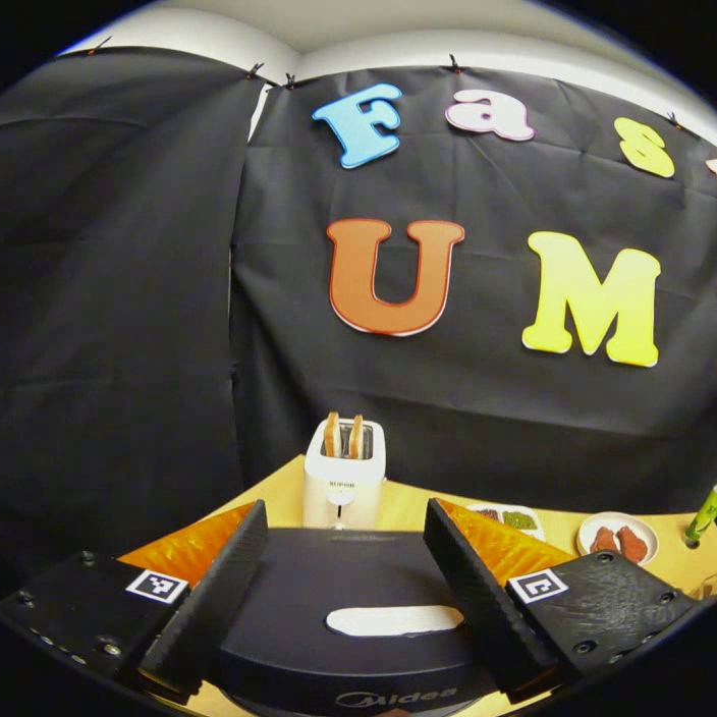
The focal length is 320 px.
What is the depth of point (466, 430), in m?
0.628
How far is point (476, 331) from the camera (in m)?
0.609
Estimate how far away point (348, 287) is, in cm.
68.0
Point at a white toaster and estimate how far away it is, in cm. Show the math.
Location: (343, 479)
Edge pixels: (304, 473), (385, 475)
Size in pixels = √((385 − 304)² + (475 − 473)²) = 81 px
Real size ≈ 10.7 cm
Depth = focal length × real size / size in pixels = 320 × 10.7 / 81 = 42.3 cm
